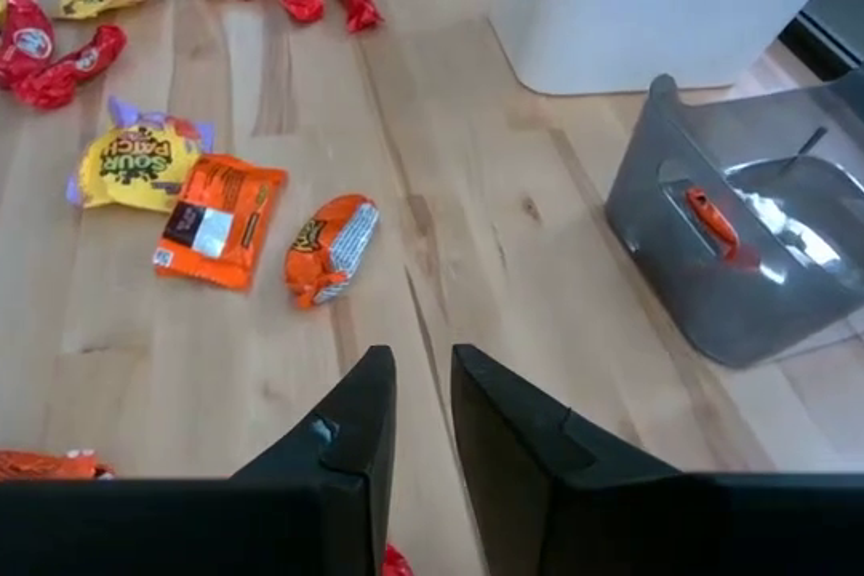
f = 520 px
Sliding the red packet at pixel (20, 58) away from the orange-red packet at pixel (215, 232)? Push it left or right, as the camera sees it?
(1) left (2) right
(1) left
From the wrist camera's view, if the gripper slides right, is it moving away from or toward the red packet at pixel (20, 58)?
(1) toward (2) away from
(2) away from
Should the camera pan right to bring the orange-red packet at pixel (215, 232) to the centre of the shot?
(1) yes (2) no
(2) no
